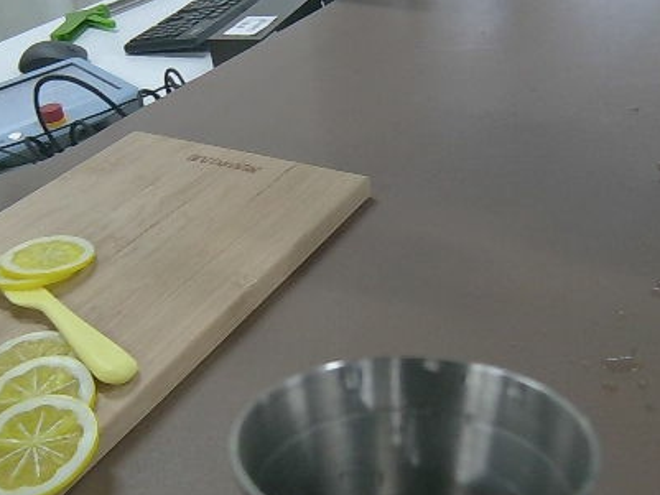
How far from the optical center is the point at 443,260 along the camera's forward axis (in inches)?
19.43

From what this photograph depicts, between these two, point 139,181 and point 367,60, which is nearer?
point 139,181

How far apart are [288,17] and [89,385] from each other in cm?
81.6

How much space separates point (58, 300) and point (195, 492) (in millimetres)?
172

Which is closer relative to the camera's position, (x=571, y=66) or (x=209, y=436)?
(x=209, y=436)

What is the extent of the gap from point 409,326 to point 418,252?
0.077 metres

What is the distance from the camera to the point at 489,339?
16.75 inches

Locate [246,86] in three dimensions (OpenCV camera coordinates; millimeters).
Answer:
(-86, -166, 791)

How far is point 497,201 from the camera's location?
1.799 ft

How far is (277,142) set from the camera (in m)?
0.669

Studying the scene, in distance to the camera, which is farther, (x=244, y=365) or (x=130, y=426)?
(x=244, y=365)

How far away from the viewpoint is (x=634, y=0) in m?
0.881

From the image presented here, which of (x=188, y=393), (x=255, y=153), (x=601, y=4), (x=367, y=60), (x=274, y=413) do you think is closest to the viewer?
(x=274, y=413)

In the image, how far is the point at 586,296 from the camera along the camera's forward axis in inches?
17.62

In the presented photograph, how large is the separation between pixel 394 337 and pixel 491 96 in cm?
34.4

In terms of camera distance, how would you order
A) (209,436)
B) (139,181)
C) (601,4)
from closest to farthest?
(209,436) → (139,181) → (601,4)

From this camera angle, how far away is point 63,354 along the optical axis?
417 mm

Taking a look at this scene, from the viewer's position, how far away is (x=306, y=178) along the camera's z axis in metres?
0.571

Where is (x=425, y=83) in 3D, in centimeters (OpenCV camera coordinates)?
(9.3, -16.0, 74.3)

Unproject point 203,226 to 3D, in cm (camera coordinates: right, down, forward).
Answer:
(-8.7, -1.5, 52.8)

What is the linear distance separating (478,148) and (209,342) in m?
0.293

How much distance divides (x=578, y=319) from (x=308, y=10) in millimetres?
854

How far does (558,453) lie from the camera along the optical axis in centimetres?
10.9
